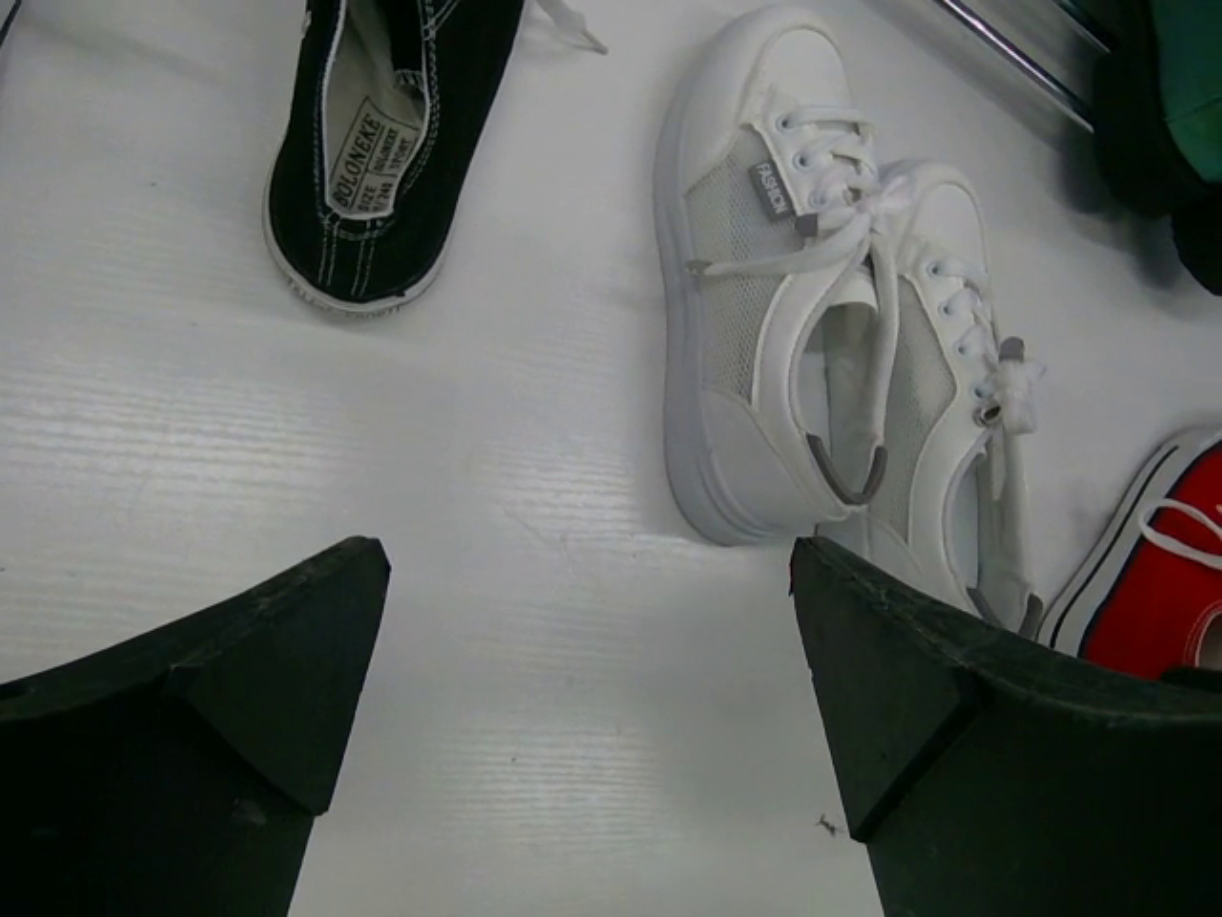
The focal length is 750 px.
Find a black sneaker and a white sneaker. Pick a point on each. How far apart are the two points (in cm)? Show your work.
Black sneaker: pixel (396, 75), depth ≈ 26.6 cm
White sneaker: pixel (770, 195), depth ≈ 29.2 cm
Gap in the image plane ≈ 14.4 cm
Depth gap = 29.2 - 26.6 = 2.6 cm
Distance = sqrt(gap in the image plane^2 + depth gap^2) = sqrt(14.4^2 + 2.6^2) = 14.6 cm
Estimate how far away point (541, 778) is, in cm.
29.3
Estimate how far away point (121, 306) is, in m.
0.253
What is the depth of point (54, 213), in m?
0.248
